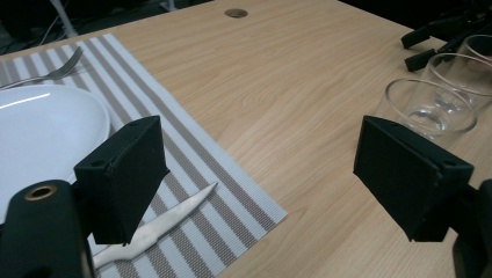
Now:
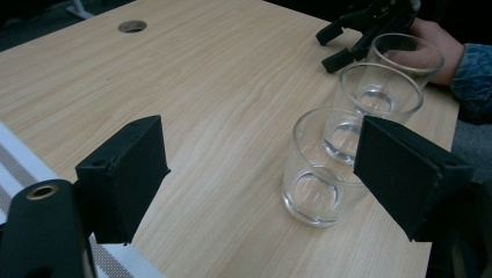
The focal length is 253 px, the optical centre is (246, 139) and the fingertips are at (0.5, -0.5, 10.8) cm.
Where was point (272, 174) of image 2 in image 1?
[349, 137]
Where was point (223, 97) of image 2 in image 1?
[311, 75]
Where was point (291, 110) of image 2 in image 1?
[371, 94]
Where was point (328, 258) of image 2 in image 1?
[385, 217]
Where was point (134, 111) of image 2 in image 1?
[237, 74]
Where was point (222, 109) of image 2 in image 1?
[309, 83]
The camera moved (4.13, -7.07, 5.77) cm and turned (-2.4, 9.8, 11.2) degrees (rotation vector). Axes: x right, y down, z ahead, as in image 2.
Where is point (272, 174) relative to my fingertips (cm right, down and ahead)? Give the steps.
Same point in image 1: (349, 137)
Lens distortion: small
Corrected for the turn = (349, 137) rotated by (2.4, -9.8, -11.2) degrees = (299, 112)
Shift in y = 112 - 174 = -62 px
Pixels from centre = 112 - 139 = -27 px
Depth = (focal length × move down - pixels from centre × move ahead) / shift = (253 × (-7.07) - (-27) × 5.77) / (-62) = (-1788.71 - (-155.79)) / (-62) = -1632.92 / (-62) = 26.3 cm
Right of the camera = (x - centre x) × depth / focal length = (272 - 246) × 26.3 / 253 = 2.7 cm
Down from the camera = (y - centre y) × depth / focal length = (174 - 139) × 26.3 / 253 = 3.6 cm
From the fingertips = (right, down, depth) - fingertips = (2.7, 3.6, 26.3) - (0.5, -0.5, 10.8) = (2.2, 4.1, 15.5) cm
Would the fingertips close on that exact spot? no
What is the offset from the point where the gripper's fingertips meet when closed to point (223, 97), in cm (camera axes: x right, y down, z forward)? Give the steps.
Same point in image 1: (311, 75)
Lens distortion: small
Corrected for the turn = (311, 75) rotated by (2.4, -9.8, -11.2) degrees = (253, 58)
Shift in y = 58 - 97 = -39 px
Pixels from centre = 58 - 139 = -81 px
Depth = (focal length × move down - pixels from centre × move ahead) / shift = (253 × (-7.07) - (-81) × 5.77) / (-39) = (-1788.71 - (-467.37)) / (-39) = -1321.34 / (-39) = 33.9 cm
Right of the camera = (x - centre x) × depth / focal length = (223 - 246) × 33.9 / 253 = -3.1 cm
Down from the camera = (y - centre y) × depth / focal length = (97 - 139) × 33.9 / 253 = -5.6 cm
From the fingertips = (right, down, depth) - fingertips = (-3.1, -5.6, 33.9) - (0.5, -0.5, 10.8) = (-3.6, -5.1, 23.1) cm
Would the fingertips close on that exact spot? no
